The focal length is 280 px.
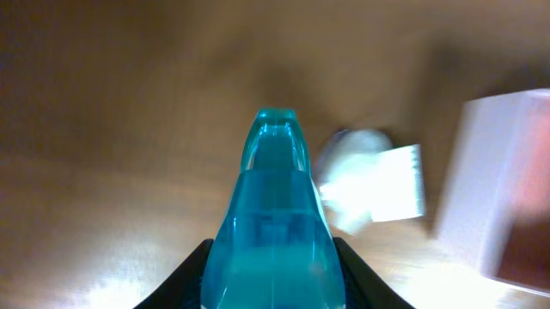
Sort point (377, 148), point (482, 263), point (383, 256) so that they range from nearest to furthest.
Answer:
1. point (482, 263)
2. point (377, 148)
3. point (383, 256)

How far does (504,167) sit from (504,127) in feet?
0.135

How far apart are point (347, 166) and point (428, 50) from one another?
0.184 metres

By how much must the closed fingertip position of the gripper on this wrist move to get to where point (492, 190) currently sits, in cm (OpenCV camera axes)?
(21.1, 0.0, 17.4)

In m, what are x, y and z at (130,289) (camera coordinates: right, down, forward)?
(-0.210, 0.193, 0.397)

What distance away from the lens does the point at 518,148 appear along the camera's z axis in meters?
0.263

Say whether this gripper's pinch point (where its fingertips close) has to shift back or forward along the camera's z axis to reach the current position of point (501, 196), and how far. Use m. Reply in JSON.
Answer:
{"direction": "forward", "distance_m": 0.166}

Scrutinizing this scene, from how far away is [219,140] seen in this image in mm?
377

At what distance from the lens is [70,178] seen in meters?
0.391

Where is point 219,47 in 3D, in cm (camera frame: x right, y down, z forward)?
(-7.6, -14.4, 37.0)

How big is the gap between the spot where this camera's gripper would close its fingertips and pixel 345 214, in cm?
29.5

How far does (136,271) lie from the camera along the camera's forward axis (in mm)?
395

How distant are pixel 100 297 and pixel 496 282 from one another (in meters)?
0.498

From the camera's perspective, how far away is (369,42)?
1.182 ft

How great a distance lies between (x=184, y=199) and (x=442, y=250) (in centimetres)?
35.5

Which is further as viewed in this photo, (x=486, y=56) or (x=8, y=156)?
(x=8, y=156)

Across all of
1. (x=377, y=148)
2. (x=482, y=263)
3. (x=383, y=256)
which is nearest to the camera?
(x=482, y=263)

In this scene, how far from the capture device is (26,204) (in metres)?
0.397

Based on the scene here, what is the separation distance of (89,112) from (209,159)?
0.180m

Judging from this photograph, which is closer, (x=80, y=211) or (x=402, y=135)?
(x=402, y=135)

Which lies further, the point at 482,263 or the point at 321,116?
the point at 321,116

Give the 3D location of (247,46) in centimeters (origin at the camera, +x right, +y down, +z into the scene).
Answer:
(-3.9, -14.4, 36.8)

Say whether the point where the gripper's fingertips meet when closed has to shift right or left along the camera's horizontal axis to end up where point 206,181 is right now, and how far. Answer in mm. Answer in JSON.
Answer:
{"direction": "left", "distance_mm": 95}

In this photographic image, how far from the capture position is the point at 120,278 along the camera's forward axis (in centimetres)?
39.7

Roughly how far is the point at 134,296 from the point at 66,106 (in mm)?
286

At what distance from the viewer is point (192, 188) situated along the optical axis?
383mm

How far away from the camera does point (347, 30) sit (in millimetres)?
361
